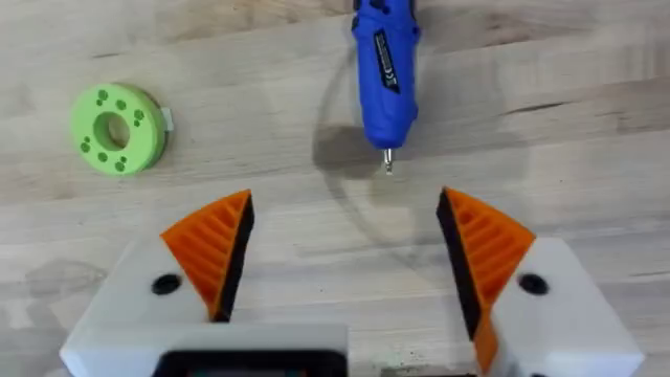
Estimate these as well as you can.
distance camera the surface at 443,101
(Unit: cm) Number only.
35.0
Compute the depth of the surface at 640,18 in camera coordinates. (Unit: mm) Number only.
319
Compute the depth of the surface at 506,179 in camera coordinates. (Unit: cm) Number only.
36.1
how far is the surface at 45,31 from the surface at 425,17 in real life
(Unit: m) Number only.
0.364
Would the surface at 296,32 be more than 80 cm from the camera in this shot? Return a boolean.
False
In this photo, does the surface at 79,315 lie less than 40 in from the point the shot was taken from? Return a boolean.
True
